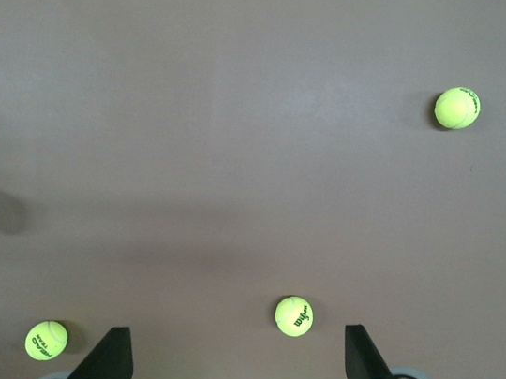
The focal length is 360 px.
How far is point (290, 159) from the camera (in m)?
0.649
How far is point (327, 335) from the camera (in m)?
0.703
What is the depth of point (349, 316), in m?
0.695
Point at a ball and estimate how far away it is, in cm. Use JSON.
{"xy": [457, 106], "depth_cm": 57.7}
